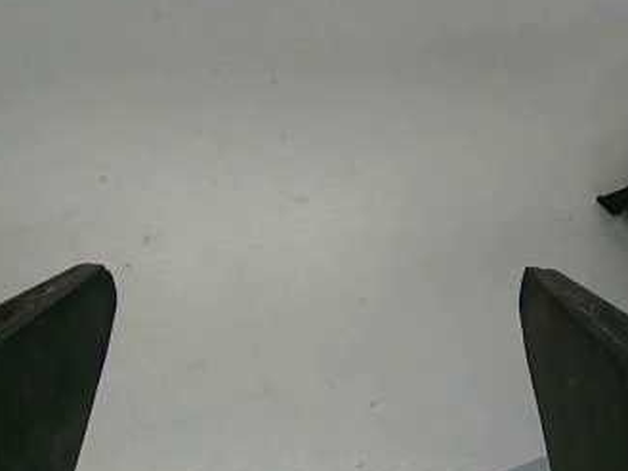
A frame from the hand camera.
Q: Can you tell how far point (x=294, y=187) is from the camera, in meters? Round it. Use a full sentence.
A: Point (x=294, y=187) appears at a camera distance of 0.50 m.
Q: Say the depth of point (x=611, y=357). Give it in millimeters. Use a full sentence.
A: Relative to the camera, point (x=611, y=357) sits at a depth of 101 mm.
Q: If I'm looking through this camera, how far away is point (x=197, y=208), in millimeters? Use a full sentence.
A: From the lens, point (x=197, y=208) is about 472 mm away.
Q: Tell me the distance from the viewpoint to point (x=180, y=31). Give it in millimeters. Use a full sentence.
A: The distance from the camera to point (x=180, y=31) is 492 mm.
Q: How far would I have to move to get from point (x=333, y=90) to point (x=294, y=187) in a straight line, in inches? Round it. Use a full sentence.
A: The segment joining point (x=333, y=90) and point (x=294, y=187) has a length of 3 in.
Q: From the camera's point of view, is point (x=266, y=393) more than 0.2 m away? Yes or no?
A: yes
